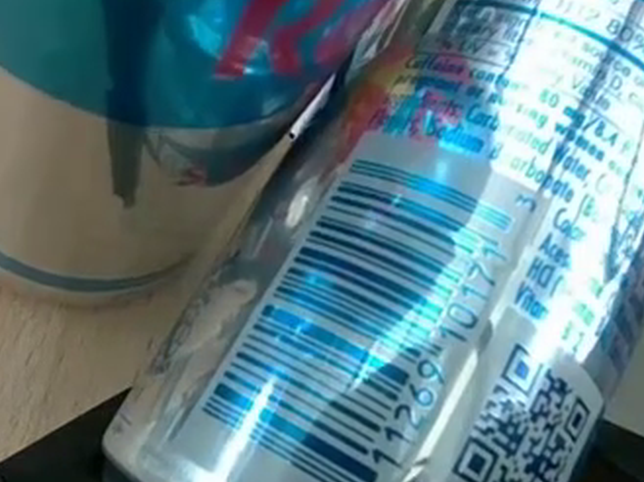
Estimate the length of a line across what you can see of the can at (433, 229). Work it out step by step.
True span ≈ 5.3 cm
Edge pixels: (285, 163), (642, 324)
Span in pixels = √((642 - 285)² + (324 - 163)²) = 392 px
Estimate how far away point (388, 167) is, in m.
0.082
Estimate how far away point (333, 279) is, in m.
0.078
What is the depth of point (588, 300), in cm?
8.0
